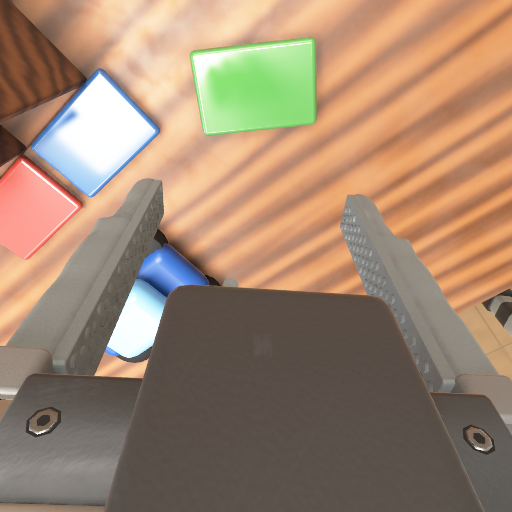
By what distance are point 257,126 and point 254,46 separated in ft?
0.178

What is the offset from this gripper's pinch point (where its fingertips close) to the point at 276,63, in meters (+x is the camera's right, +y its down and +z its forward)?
(0.015, -0.113, 0.096)

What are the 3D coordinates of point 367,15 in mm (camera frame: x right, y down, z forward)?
(77, -166, 256)

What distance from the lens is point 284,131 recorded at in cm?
29.8

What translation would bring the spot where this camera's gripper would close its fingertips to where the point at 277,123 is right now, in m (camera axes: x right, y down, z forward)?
(0.017, -0.079, 0.119)

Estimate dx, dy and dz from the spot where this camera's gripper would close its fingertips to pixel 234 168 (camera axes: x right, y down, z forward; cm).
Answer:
(-1.8, -5.1, 14.8)

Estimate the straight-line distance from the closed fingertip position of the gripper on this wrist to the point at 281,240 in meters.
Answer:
0.190

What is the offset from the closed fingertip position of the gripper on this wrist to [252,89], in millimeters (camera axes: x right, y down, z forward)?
(-2, -99, 105)

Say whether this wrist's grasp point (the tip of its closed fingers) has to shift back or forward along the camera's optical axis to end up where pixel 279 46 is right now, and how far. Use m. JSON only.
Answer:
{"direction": "forward", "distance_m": 0.090}

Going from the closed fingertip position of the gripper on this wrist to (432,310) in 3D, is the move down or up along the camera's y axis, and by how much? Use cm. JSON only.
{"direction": "down", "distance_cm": 3.8}

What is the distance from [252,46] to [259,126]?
0.178 feet

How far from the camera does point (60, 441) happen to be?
53 mm

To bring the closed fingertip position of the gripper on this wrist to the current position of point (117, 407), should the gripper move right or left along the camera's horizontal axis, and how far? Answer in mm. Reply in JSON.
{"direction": "left", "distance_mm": 21}

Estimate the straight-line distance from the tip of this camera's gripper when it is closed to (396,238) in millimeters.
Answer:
64

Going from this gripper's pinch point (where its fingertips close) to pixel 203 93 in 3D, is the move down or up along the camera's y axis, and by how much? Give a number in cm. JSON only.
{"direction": "up", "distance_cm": 9.6}

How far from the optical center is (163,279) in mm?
343

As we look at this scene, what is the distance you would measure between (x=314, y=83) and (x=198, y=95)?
8.6 cm

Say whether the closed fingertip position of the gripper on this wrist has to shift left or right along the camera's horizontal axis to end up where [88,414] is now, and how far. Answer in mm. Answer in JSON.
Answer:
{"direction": "left", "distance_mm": 25}

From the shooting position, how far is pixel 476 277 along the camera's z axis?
385 millimetres

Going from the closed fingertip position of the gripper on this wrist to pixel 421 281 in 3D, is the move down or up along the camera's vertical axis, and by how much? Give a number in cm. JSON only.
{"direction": "down", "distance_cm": 3.1}
